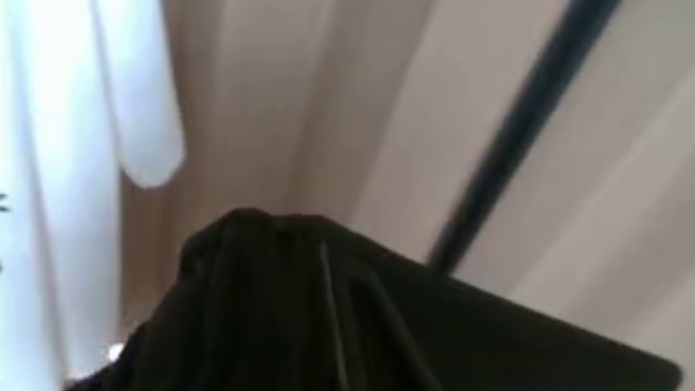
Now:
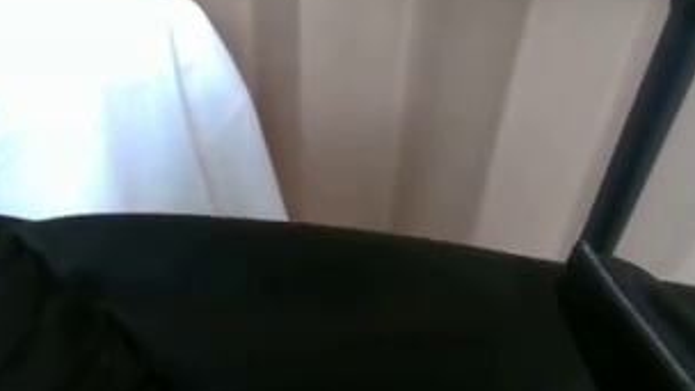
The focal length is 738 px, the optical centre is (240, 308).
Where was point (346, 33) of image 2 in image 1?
out of view
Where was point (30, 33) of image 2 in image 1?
out of view
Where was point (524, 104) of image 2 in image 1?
[447, 40]
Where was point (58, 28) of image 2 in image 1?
out of view
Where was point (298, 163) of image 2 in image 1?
[212, 66]
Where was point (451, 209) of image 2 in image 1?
[359, 140]
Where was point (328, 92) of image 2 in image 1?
out of view
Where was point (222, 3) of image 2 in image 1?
out of view
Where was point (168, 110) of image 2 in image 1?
out of view
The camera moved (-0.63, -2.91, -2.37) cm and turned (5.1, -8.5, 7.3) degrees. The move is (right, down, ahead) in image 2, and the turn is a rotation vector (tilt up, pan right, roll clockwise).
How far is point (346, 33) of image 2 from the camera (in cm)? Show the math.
Same point in image 1: out of view, so can't triangulate
Depth ≈ 76.2 cm
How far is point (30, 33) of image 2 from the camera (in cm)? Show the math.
Same point in image 1: out of view, so can't triangulate
Depth ≈ 48.7 cm
